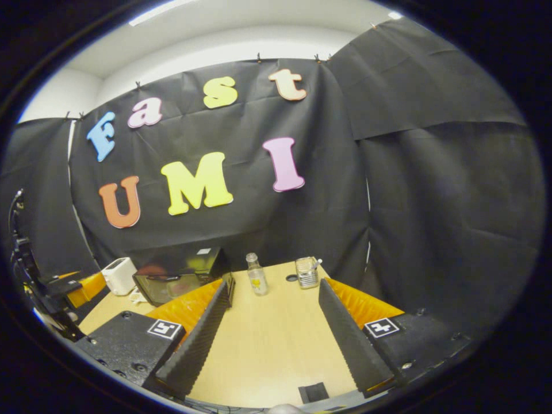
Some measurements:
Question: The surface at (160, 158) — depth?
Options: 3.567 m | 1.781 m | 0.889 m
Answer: 0.889 m

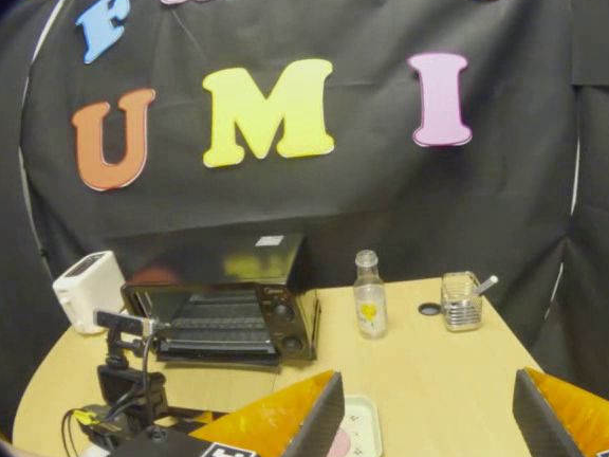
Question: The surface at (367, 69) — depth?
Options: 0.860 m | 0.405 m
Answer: 0.860 m

